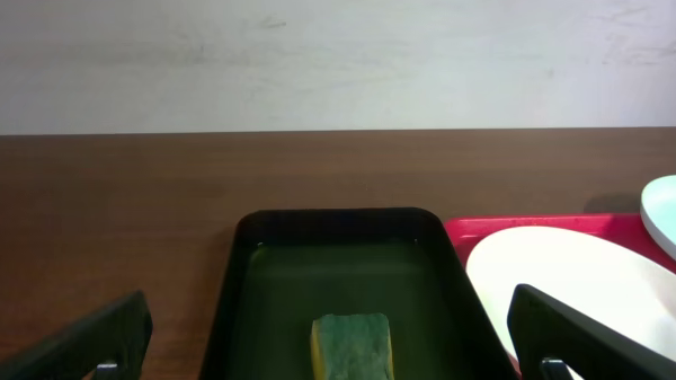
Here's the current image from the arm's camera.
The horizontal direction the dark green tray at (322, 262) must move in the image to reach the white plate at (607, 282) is right.
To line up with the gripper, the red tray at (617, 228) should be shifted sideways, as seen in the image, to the left.
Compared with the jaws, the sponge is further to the right in the image.
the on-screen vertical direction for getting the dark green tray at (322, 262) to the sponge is down
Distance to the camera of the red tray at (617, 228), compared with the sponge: farther.
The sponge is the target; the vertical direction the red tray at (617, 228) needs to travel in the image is down.
